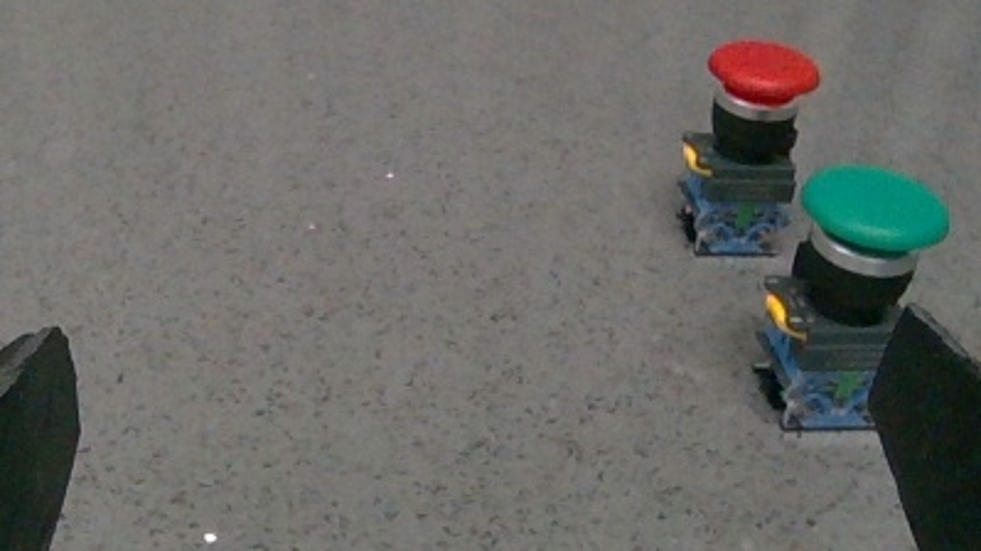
1. In which direction and by how much should the end effector translate sideways to align with the green button at pixel (869, 215)?
It comes to 129 mm to the right.
2. After a 60 mm push forward along its pointing axis, is the end effector still shy of the green button at pixel (869, 215)?
Yep
